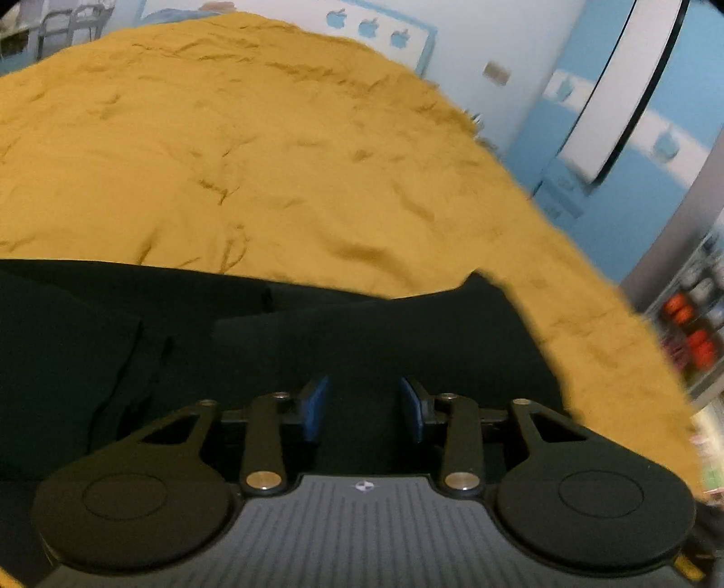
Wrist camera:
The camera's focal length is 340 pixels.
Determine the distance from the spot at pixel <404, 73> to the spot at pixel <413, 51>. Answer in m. 0.516m.
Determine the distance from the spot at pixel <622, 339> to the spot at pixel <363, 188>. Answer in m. 0.394m.
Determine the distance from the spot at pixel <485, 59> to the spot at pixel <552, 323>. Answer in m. 1.887m.
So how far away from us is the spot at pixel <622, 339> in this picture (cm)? 35.3cm.
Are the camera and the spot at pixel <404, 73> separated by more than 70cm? Yes.
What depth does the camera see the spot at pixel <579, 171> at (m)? 1.388m.
